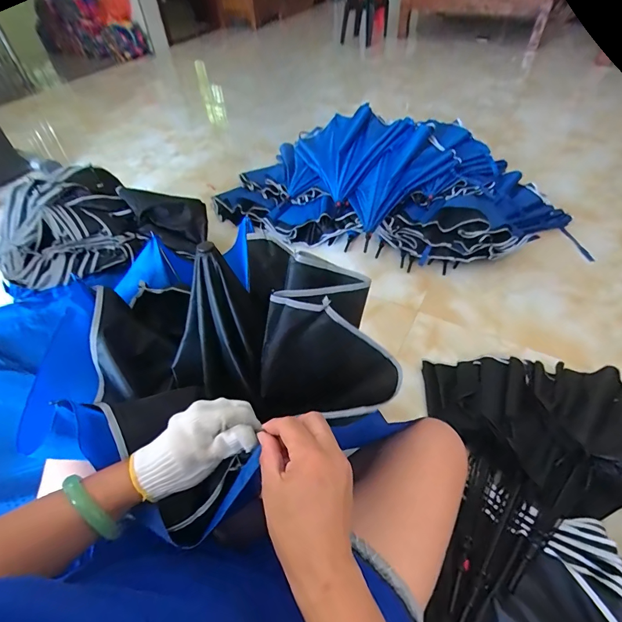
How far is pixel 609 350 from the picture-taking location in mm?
1107

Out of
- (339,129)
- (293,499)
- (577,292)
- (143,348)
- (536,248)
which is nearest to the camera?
(293,499)

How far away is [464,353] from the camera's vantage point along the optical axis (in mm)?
1124

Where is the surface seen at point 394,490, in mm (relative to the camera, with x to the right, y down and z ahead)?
(109, 233, 484)

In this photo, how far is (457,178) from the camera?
145.8cm

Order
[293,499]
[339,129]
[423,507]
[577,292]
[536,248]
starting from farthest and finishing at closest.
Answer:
[339,129] → [536,248] → [577,292] → [423,507] → [293,499]

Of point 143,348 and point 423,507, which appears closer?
point 423,507

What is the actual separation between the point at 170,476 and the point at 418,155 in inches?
54.91

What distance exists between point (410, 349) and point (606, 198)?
1291 mm

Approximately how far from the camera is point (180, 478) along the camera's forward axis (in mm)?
365

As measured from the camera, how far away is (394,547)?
1.483 ft

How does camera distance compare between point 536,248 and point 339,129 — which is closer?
point 536,248

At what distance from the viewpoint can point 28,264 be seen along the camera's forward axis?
3.472 ft

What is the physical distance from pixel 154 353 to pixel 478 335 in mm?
967

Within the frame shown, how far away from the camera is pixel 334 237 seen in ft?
4.878

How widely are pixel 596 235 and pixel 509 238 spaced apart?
23.24 inches

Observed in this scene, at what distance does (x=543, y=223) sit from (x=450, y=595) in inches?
53.61

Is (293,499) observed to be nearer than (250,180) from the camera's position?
Yes

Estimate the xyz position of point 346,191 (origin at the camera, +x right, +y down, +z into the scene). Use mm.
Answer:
(135, -458, 1435)

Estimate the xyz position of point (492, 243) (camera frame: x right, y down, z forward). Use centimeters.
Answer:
(62.7, -23.3, 128.6)

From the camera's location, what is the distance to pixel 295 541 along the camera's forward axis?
26.2 cm

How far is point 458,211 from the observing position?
1.262 m

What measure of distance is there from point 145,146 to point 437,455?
7.138ft
